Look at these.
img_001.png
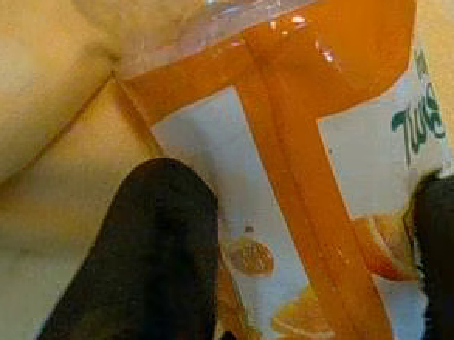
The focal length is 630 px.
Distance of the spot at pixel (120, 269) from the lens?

75mm.

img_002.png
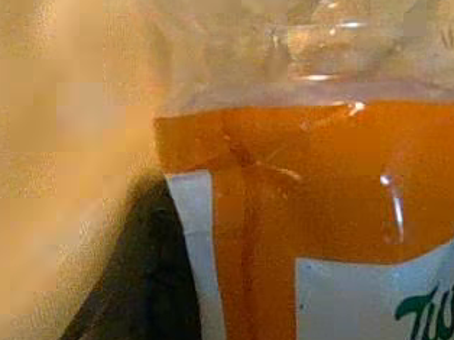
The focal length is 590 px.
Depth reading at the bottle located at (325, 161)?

65mm.

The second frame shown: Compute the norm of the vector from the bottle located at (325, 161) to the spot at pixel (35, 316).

48mm.

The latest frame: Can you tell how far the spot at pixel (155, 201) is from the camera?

82mm.

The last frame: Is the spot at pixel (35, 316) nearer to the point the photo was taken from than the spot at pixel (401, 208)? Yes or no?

No.

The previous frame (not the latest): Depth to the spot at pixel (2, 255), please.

108mm.

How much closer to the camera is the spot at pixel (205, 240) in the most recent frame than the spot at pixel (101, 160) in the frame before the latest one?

30mm.

